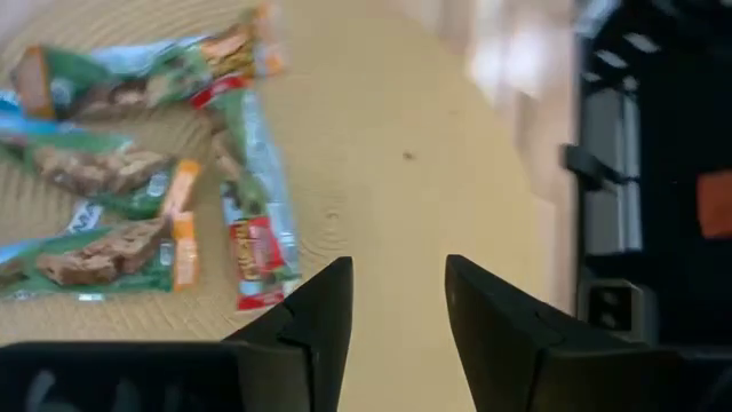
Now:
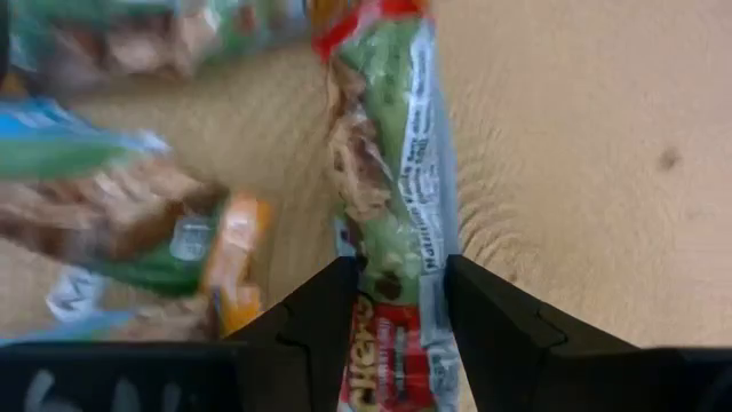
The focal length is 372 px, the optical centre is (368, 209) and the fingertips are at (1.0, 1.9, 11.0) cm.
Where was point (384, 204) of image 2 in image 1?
[244, 173]
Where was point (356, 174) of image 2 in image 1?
[228, 159]
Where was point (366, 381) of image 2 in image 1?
[249, 264]
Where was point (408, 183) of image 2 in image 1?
[252, 164]
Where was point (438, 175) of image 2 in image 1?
[267, 160]
